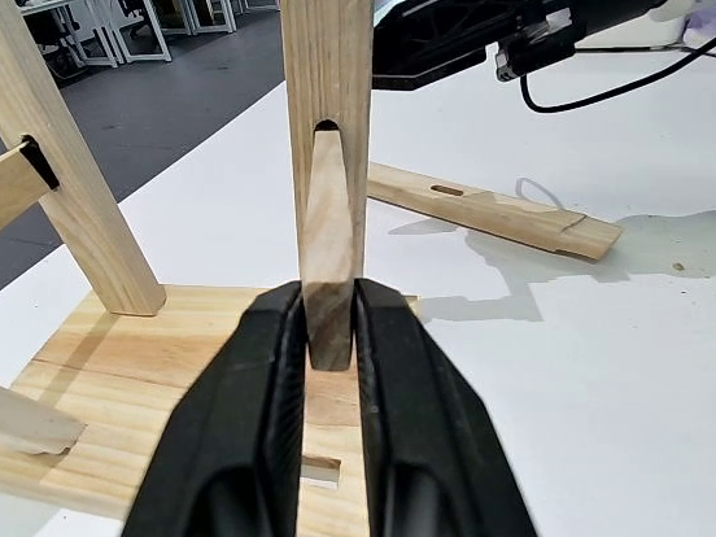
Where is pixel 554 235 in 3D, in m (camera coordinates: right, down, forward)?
(0.148, -0.025, 0.299)

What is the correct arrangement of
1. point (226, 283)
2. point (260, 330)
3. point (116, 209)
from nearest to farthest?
point (260, 330)
point (116, 209)
point (226, 283)

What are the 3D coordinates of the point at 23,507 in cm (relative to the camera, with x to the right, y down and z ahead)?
(-18.0, 13.0, 20.4)

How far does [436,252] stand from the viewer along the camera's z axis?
1.085 feet

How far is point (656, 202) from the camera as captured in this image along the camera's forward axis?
345 mm

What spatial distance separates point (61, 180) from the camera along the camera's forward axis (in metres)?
0.21

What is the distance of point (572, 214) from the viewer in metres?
0.31

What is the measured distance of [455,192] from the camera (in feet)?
1.19

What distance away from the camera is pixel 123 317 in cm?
28.2

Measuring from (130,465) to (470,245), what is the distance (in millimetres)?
279

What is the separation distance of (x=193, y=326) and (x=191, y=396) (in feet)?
0.73

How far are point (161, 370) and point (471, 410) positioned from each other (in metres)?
0.23

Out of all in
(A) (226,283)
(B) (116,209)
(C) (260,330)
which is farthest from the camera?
(A) (226,283)

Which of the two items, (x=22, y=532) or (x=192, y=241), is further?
(x=192, y=241)

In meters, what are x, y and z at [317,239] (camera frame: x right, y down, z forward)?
(-0.010, -0.007, 0.092)

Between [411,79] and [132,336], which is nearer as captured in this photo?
[411,79]

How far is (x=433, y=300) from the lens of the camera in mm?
289

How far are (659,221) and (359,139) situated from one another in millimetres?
320

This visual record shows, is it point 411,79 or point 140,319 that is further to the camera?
point 140,319

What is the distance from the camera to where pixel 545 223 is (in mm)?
307

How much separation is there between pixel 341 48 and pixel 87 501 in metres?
0.24

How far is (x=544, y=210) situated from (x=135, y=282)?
0.31 meters

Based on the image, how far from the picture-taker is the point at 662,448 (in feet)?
0.63
